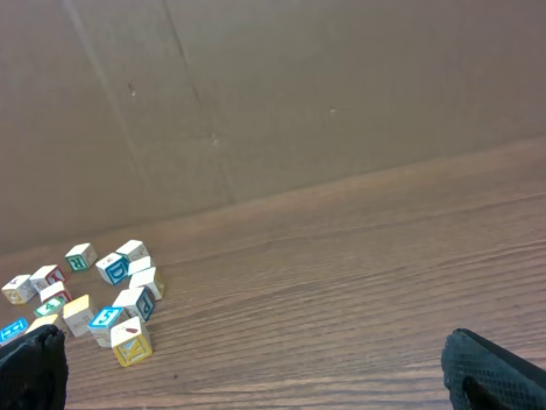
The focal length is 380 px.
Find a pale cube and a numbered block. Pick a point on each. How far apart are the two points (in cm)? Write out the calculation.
Pale cube: pixel (78, 310), depth ≈ 43.3 cm
Numbered block: pixel (112, 315), depth ≈ 40.4 cm
Gap in the image plane ≈ 5.1 cm
Depth gap = 43.3 − 40.4 = 2.9 cm
Distance = √(gap in the image plane² + depth gap²) = √(5.1² + 2.9²) = 5.9 cm
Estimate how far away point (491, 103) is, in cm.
54.3
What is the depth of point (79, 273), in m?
0.590
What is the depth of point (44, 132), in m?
0.650
